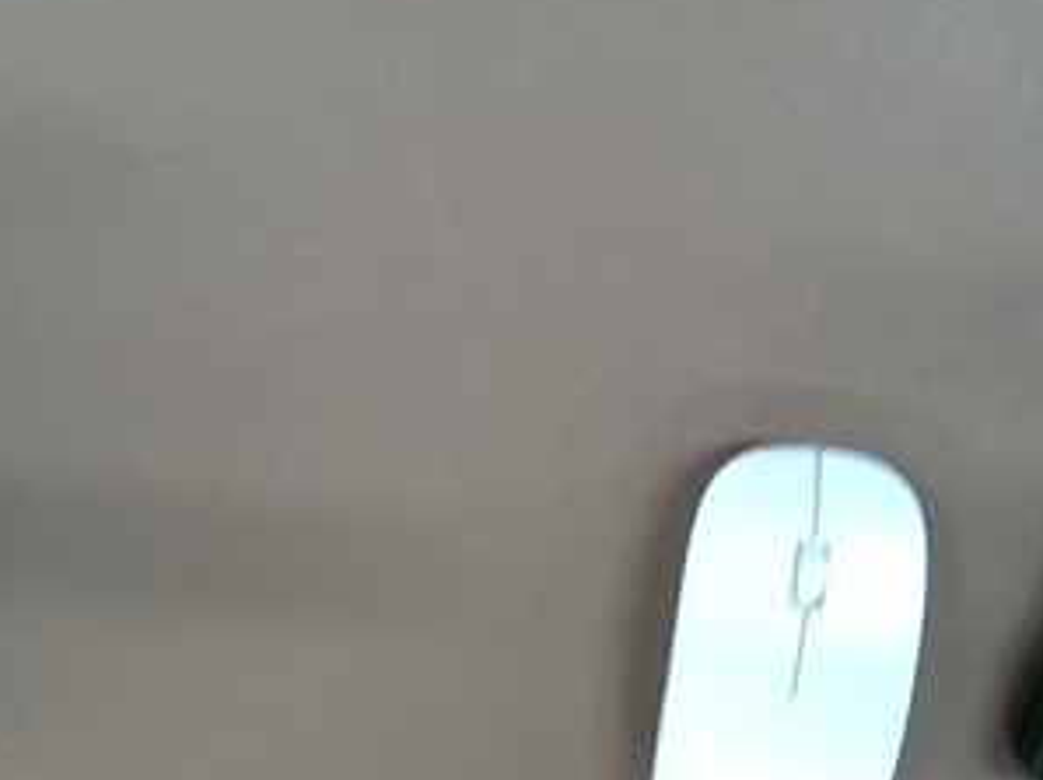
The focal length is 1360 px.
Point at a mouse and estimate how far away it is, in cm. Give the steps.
Pixel: (796, 634)
Edges: (673, 646), (916, 680)
Apparent size = sqrt((916 - 673)^2 + (680 - 646)^2) = 245 px
Physical size ≈ 5.6 cm
Distance = focal length * physical size / apparent size = 1360 * 5.6 / 245 = 31.1 cm
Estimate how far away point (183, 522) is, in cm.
33.1
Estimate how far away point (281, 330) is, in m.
0.32
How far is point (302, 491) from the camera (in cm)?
32.8
